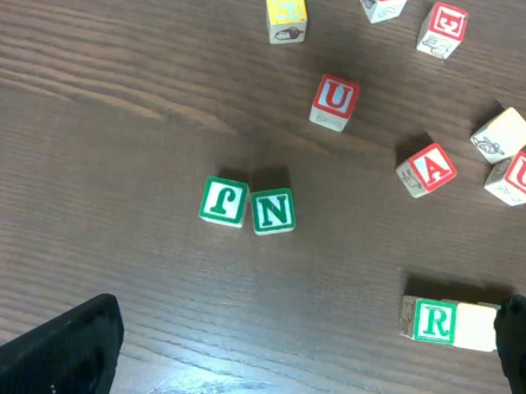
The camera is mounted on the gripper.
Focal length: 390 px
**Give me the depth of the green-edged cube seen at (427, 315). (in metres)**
0.269

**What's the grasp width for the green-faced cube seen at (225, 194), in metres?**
0.031

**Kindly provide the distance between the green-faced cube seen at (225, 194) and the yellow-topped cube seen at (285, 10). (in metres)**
0.155

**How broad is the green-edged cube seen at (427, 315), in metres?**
0.038

